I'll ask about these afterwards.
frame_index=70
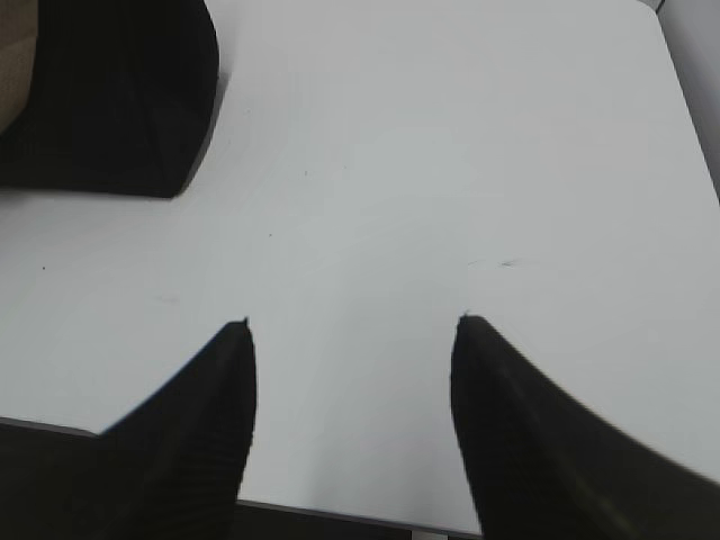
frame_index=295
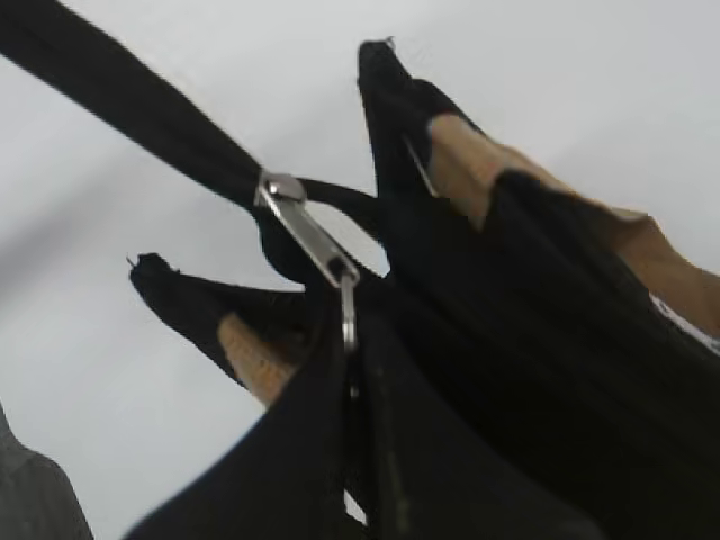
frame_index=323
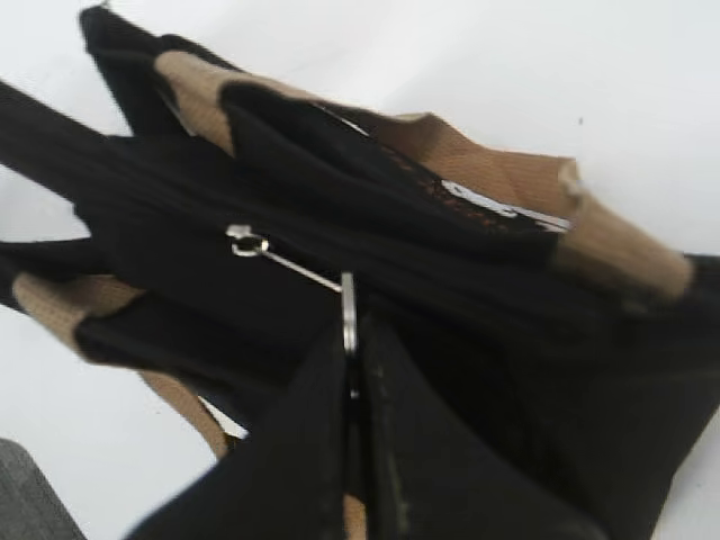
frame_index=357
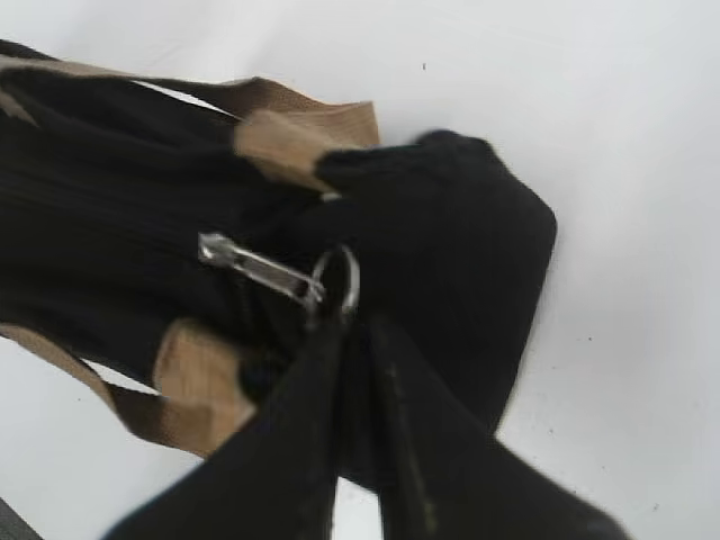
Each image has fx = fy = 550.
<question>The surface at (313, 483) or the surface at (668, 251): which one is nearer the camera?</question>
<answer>surface at (313, 483)</answer>
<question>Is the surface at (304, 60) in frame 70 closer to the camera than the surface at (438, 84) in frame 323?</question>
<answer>No.</answer>
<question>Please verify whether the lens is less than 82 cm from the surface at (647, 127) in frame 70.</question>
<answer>Yes.</answer>
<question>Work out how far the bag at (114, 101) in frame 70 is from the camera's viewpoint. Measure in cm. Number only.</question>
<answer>34.9</answer>
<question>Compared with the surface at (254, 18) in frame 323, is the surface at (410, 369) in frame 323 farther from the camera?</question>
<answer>No.</answer>
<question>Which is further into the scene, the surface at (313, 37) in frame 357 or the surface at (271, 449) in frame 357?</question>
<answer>surface at (313, 37) in frame 357</answer>
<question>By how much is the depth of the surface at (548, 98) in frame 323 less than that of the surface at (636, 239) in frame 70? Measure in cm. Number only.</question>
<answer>9.7</answer>
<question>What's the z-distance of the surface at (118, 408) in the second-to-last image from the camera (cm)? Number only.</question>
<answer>36.5</answer>
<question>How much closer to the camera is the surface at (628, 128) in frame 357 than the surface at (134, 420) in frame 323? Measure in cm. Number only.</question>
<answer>7.0</answer>
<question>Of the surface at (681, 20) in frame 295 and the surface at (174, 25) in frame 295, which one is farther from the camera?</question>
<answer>surface at (174, 25) in frame 295</answer>
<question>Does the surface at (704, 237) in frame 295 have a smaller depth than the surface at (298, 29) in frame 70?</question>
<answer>Yes.</answer>
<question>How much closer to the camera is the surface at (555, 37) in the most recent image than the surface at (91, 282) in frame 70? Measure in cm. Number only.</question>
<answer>5.8</answer>
